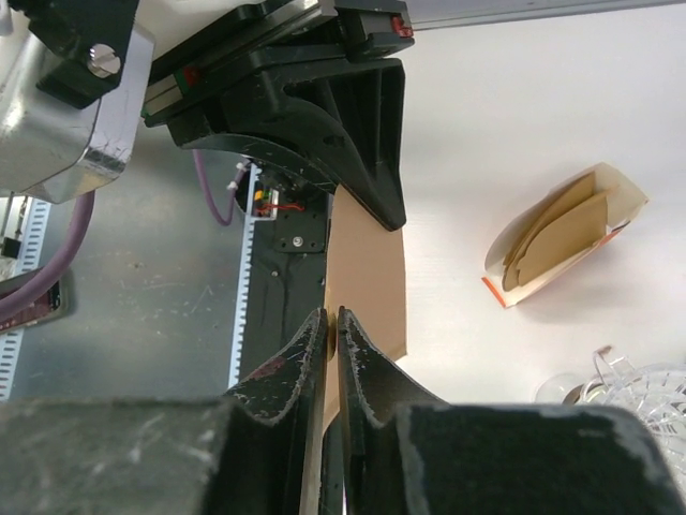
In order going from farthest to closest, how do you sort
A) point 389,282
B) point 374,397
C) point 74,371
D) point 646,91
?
point 74,371 → point 646,91 → point 389,282 → point 374,397

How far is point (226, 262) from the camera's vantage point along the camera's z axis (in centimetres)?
58.4

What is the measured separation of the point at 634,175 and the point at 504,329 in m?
0.249

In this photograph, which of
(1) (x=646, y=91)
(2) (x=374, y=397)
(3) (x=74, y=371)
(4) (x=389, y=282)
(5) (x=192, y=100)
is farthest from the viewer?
(3) (x=74, y=371)

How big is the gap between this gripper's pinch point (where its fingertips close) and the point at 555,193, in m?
0.358

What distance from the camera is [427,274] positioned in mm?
531

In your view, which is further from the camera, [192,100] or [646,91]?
[646,91]

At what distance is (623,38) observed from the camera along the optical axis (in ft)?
1.807

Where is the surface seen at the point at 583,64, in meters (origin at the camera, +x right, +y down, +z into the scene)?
(0.321, -0.261, 0.553)

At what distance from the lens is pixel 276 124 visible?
0.137m

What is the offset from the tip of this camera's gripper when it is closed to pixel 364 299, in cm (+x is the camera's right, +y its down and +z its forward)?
(1.3, -0.3, 3.5)

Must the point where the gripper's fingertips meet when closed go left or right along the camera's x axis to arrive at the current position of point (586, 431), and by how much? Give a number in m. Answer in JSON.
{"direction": "right", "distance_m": 0.023}

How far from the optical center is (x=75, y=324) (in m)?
0.608

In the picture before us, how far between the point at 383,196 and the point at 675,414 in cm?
27.2

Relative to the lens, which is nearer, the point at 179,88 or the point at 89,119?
the point at 89,119

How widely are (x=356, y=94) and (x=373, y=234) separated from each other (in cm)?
6.3

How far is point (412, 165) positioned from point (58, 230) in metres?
0.554

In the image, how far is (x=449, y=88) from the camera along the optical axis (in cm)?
58.4

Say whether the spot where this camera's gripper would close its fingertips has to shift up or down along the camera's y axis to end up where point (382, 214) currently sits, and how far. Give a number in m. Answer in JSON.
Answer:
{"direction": "up", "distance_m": 0.043}

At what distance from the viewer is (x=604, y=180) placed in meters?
0.410

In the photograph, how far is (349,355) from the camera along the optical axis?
0.099m

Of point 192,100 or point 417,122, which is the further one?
point 417,122

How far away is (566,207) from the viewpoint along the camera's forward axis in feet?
1.406

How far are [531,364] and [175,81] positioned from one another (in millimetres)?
476

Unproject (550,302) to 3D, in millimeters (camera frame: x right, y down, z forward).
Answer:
(245, 48, 494)

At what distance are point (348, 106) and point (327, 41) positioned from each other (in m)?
0.035

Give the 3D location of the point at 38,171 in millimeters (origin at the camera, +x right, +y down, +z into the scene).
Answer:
(-68, -20, 92)
